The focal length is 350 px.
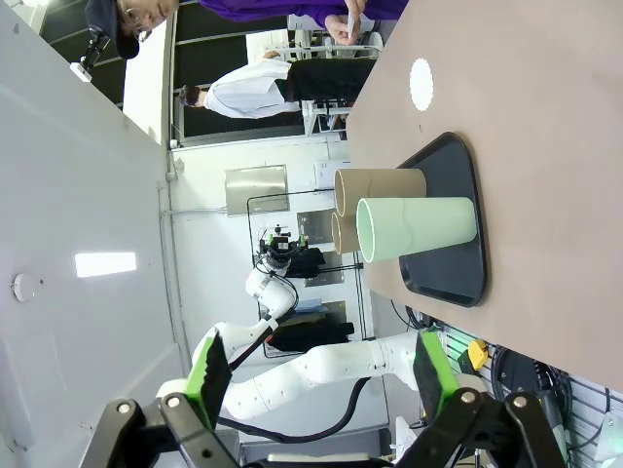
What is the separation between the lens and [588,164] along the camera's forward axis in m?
0.248

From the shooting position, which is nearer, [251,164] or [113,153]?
[113,153]

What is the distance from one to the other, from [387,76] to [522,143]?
0.461 m

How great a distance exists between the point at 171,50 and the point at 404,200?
195.54 inches

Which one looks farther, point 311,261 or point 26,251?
point 311,261

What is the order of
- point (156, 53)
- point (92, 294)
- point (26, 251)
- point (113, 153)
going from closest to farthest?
1. point (26, 251)
2. point (92, 294)
3. point (113, 153)
4. point (156, 53)

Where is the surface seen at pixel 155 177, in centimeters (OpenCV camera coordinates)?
(-183.5, -75.0, 369.3)

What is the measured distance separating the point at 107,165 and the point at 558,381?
3144 mm

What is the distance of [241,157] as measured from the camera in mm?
4258

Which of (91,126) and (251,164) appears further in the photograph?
(251,164)

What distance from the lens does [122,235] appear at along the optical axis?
9.195 ft

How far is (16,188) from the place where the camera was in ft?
4.607

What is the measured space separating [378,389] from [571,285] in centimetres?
446.3

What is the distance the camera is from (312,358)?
0.913 meters

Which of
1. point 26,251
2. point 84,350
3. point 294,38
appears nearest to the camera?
point 26,251

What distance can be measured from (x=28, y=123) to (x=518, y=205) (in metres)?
2.310

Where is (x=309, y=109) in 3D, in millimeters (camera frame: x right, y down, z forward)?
(-69, -1233, 3094)

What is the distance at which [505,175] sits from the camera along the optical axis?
0.382 meters

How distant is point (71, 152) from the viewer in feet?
6.554

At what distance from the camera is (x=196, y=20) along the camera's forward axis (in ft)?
13.377

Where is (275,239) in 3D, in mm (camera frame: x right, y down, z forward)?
(-126, -14, 1092)

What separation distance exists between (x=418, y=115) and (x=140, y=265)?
125.82 inches

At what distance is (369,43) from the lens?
2.945m
